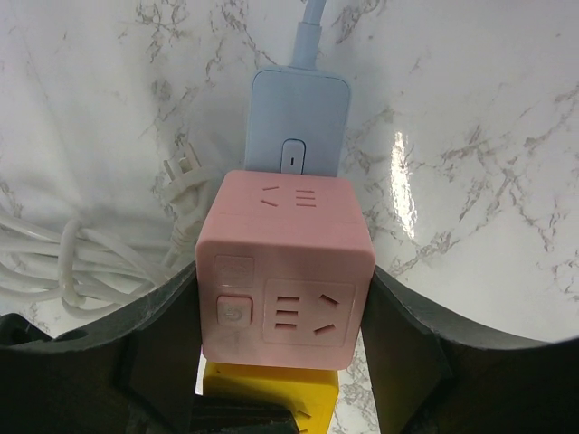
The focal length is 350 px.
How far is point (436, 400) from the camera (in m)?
0.068
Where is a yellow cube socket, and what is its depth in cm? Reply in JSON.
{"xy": [271, 398], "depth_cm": 15.8}
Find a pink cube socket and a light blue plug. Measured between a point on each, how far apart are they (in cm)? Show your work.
Pink cube socket: pixel (285, 267), depth ≈ 11.4 cm
Light blue plug: pixel (297, 127), depth ≈ 17.7 cm
Difference in the image plane ≈ 6.2 cm
Depth difference = 17.7 − 11.4 = 6.3 cm
Distance = √(difference in the image plane² + depth difference²) = √(6.2² + 6.3²) = 8.8 cm
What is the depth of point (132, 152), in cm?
22.9
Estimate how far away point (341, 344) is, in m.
0.126
